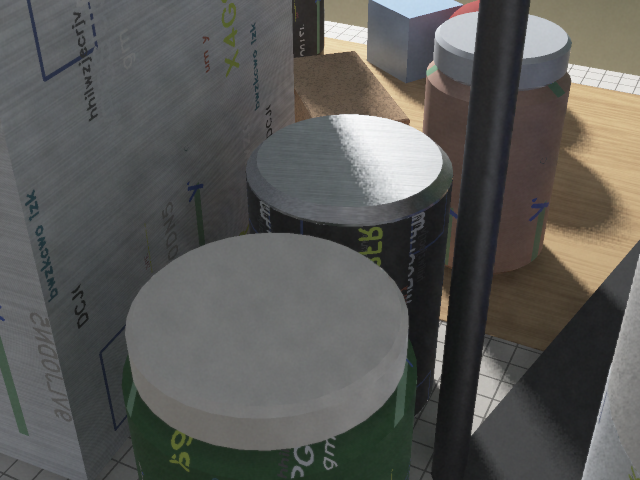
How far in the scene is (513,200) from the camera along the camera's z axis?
0.400m

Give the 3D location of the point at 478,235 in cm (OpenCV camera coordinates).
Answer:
(4.7, -0.1, 25.8)

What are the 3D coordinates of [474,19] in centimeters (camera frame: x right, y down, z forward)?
(7.1, -10.2, 40.0)

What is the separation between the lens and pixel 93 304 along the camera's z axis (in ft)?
0.984

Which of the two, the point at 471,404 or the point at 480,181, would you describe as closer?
the point at 480,181

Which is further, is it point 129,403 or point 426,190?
point 426,190

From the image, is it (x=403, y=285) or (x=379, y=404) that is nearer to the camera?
(x=379, y=404)

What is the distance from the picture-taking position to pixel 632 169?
1.688 feet

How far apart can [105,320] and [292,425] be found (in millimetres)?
126

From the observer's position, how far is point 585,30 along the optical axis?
2986mm

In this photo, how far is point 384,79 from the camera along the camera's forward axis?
62.0 centimetres

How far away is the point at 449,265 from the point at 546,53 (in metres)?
0.114

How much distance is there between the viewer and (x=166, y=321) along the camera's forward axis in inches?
9.03

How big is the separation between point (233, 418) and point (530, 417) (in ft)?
0.573

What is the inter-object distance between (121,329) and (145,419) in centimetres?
10.1

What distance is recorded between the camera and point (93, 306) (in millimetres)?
300

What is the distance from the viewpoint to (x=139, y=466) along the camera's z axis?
0.240 meters

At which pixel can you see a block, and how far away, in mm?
(405,34), 596 mm
